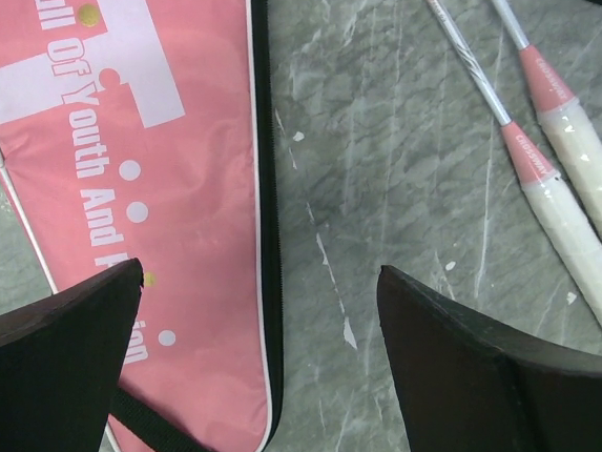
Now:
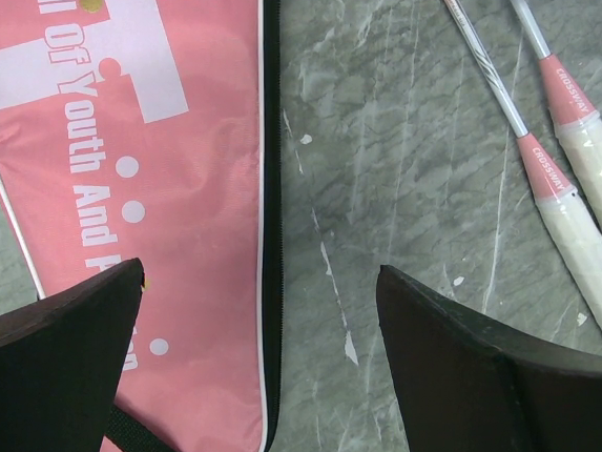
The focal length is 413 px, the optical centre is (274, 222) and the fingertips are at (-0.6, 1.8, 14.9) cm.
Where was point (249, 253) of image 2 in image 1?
[248, 247]
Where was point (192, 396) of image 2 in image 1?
[200, 383]
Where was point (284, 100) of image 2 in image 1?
[275, 100]
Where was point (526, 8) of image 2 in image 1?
[504, 2]
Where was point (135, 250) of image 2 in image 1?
[140, 248]
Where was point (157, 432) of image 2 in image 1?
[168, 418]
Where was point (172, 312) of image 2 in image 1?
[177, 305]
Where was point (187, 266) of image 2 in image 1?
[190, 261]
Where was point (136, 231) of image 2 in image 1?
[140, 230]
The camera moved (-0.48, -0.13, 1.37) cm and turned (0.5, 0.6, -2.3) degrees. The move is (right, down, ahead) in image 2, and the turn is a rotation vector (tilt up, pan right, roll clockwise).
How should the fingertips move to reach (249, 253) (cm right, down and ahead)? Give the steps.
Same point in image 1: (248, 247)
Lens distortion: small
Without the rotation = (248, 247) rotated by (-0.5, -0.6, 2.3) degrees = (243, 249)
Disparity in x = 243 − 249 = -6 px, too small to triangulate
Estimated depth ≈ 23.5 cm
Right of the camera = (x − centre x) × depth / focal length = (249 − 274) × 23.5 / 413 = -1.4 cm
Down from the camera = (y − centre y) × depth / focal length = (253 − 222) × 23.5 / 413 = 1.8 cm
From the fingertips = (right, down, depth) − fingertips = (-1.4, 1.8, 23.5) − (-0.6, 1.8, 14.9) = (-0.8, 0.0, 8.6) cm
Between the fingers? no
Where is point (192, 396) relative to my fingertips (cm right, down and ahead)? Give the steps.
Same point in image 1: (200, 383)
Lens distortion: small
Without the rotation = (200, 383) rotated by (-0.5, -0.6, 2.3) degrees = (189, 384)
Disparity in y = 384 − 396 = -12 px
Pixels from centre = 384 − 222 = 162 px
Depth = (focal length × move down − pixels from centre × move ahead) / disparity = (413 × (-0.13) − 162 × 1.37) / (-12) = (-53.69 − 221.94) / (-12) = -275.63 / (-12) = 23.0 cm
Right of the camera = (x − centre x) × depth / focal length = (192 − 274) × 23.0 / 413 = -4.6 cm
Down from the camera = (y − centre y) × depth / focal length = (396 − 222) × 23.0 / 413 = 9.7 cm
From the fingertips = (right, down, depth) − fingertips = (-4.6, 9.7, 23.0) − (-0.6, 1.8, 14.9) = (-4.0, 7.9, 8.1) cm
Between the fingers? no
